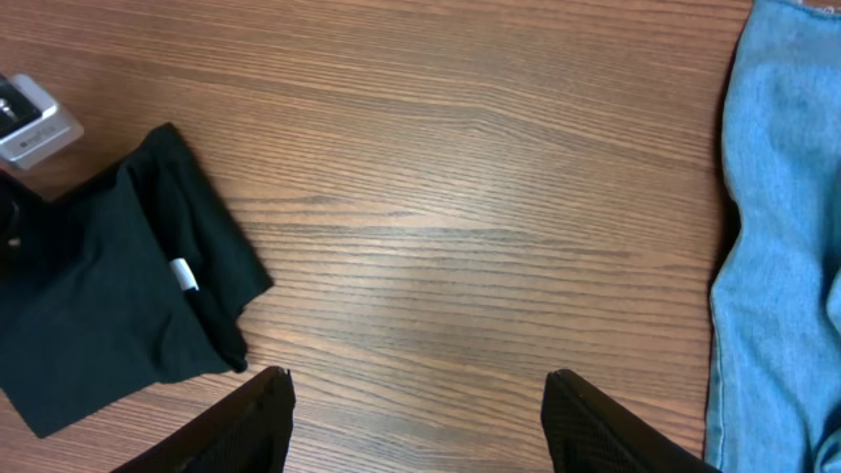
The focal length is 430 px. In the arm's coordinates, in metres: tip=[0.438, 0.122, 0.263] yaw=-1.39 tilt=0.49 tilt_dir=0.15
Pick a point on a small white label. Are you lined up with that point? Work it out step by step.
Small white label: at (179, 264)
Going straight down, the gripper lands at: (413, 296)
Gap right in the image ≈ -0.192 m
Gap up in the image ≈ 0.026 m
Image right, in the arm's axes = (cos(yaw), sin(yaw)) = (cos(-1.39), sin(-1.39)) = (0.180, -0.984)
Image up, in the arm's axes = (-sin(yaw), cos(yaw)) = (0.984, 0.180)
Move = gap right × image right + gap up × image up = -0.192 × (0.180, -0.984) + 0.026 × (0.984, 0.180) = (-0.009, 0.194) m
Target = tip + move = (0.438, 0.122) + (-0.009, 0.194) = (0.429, 0.316) m
Distance to move = √((-0.009)² + 0.194²) = 0.194 m
Lined up (within 0.02 m)? 0.194 ≥ 0.02, so no
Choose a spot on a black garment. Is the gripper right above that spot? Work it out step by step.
Black garment: at (107, 333)
Going straight down, the gripper lands at: (413, 296)
Gap right in the image ≈ -0.257 m
Gap up in the image ≈ -0.032 m
Image right, in the arm's axes = (cos(yaw), sin(yaw)) = (cos(-1.39), sin(-1.39)) = (0.180, -0.984)
Image up, in the arm's axes = (-sin(yaw), cos(yaw)) = (0.984, 0.180)
Move = gap right × image right + gap up × image up = -0.257 × (0.180, -0.984) + (-0.032) × (0.984, 0.180) = (-0.078, 0.247) m
Target = tip + move = (0.438, 0.122) + (-0.078, 0.247) = (0.360, 0.369) m
Distance to move = √((-0.078)² + 0.247²) = 0.259 m
Lined up (within 0.02 m)? 0.259 ≥ 0.02, so no
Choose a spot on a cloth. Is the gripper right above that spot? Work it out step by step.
Cloth: at (775, 297)
Going straight down, the gripper lands at: (413, 296)
Gap right in the image ≈ 0.294 m
Gap up in the image ≈ 0.001 m
Image right, in the arm's axes = (cos(yaw), sin(yaw)) = (cos(-1.39), sin(-1.39)) = (0.180, -0.984)
Image up, in the arm's axes = (-sin(yaw), cos(yaw)) = (0.984, 0.180)
Move = gap right × image right + gap up × image up = 0.294 × (0.180, -0.984) + 0.001 × (0.984, 0.180) = (0.054, -0.289) m
Target = tip + move = (0.438, 0.122) + (0.054, -0.289) = (0.492, -0.167) m
Distance to move = √(0.054² + (-0.289)²) = 0.294 m
Lined up (within 0.02 m)? 0.294 ≥ 0.02, so no
